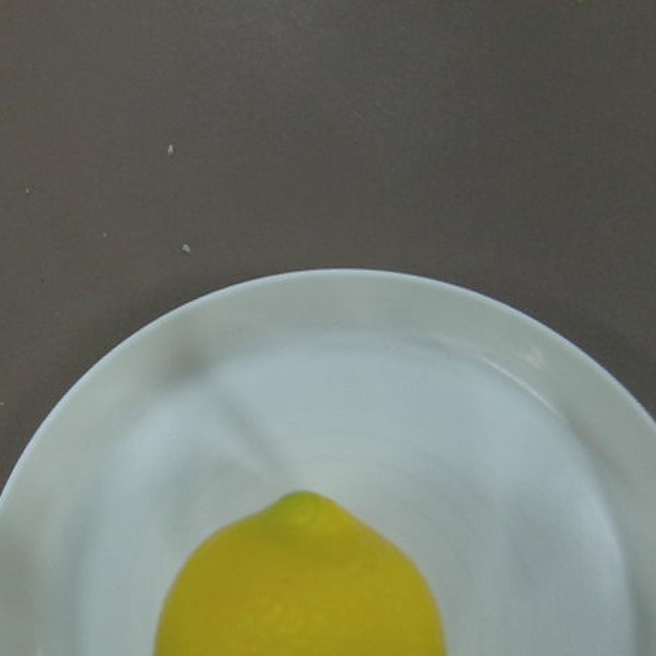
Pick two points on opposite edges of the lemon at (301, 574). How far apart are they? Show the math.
True size: about 6.1 cm
Opposite edges: (179, 574), (420, 574)
Size in the image = 420 - 179 = 241 px
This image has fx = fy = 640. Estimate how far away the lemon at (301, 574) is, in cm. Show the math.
Distance from the camera = focal length * true size / size in the image = 640 * 6.1 / 241 = 16.2 cm
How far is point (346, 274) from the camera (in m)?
0.16
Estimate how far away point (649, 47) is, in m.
0.18
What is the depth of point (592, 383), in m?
0.16
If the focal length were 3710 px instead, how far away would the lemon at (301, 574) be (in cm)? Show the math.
Distance from the camera = focal length * true size / size in the image = 3710 * 6.1 / 241 = 93.9 cm
